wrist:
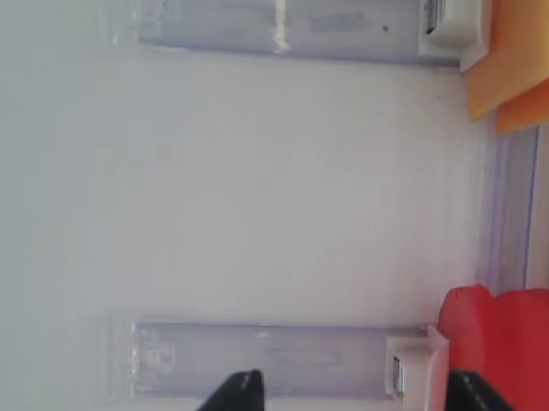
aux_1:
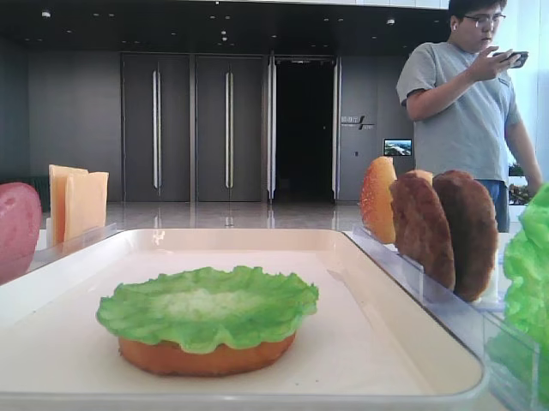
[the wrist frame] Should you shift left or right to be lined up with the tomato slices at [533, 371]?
right

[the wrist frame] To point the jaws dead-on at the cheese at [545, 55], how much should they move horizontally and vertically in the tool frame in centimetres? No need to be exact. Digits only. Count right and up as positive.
(6, 6)

